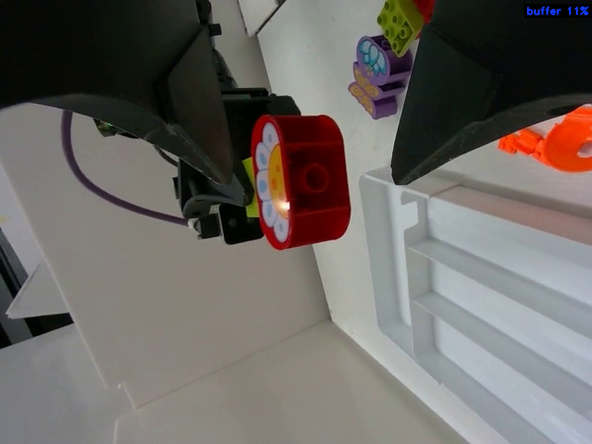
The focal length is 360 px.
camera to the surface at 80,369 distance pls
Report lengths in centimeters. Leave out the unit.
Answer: 103.0
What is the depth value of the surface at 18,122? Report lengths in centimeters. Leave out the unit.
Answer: 66.6
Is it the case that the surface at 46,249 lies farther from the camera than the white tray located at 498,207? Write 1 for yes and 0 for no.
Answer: 1
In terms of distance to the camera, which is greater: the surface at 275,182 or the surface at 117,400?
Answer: surface at 117,400
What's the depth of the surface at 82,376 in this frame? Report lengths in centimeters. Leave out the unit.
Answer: 99.8
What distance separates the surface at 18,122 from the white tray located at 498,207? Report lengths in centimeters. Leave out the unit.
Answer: 79.3
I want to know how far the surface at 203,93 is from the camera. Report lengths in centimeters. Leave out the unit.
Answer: 10.7
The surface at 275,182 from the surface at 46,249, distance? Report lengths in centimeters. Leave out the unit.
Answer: 73.3
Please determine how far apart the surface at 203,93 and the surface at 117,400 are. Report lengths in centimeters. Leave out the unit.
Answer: 98.9
